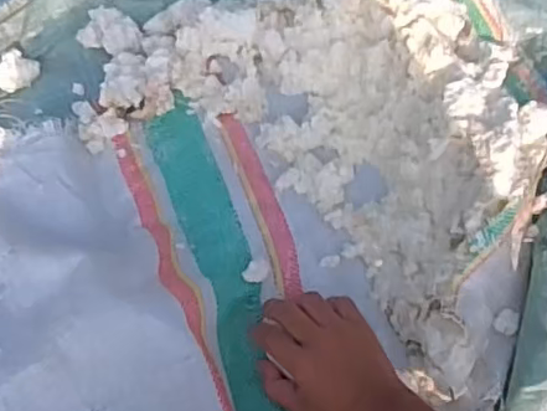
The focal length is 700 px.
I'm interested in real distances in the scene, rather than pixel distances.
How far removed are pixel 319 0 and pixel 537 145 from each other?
273mm

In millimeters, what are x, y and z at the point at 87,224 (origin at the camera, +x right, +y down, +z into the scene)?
(-187, 19, 691)

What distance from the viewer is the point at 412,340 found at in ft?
2.169

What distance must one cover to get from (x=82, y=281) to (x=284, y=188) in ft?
0.758

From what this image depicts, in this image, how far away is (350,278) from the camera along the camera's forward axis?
693 millimetres

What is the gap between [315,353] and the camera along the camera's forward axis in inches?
23.30

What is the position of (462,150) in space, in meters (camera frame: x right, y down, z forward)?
(0.178, -0.051, 0.672)

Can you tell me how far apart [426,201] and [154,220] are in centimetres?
27.2

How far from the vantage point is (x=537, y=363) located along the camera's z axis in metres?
0.607

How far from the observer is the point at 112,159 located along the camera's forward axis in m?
0.745

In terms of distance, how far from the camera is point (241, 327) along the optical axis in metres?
0.658

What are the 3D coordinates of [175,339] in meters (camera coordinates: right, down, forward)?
(-0.086, 0.118, 0.604)

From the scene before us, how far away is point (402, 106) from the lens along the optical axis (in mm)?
733

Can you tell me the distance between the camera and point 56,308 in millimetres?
626

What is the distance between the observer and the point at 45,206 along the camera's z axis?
0.689 m

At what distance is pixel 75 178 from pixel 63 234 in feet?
0.237
